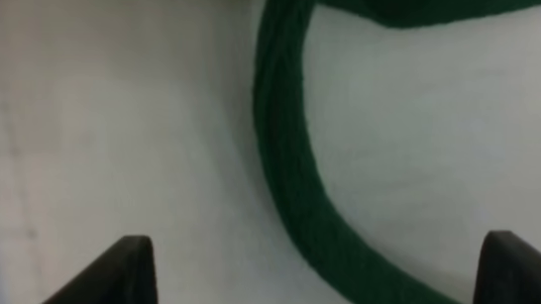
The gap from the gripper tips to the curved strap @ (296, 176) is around 6.7 cm.
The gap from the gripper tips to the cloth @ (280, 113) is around 6.9 cm.
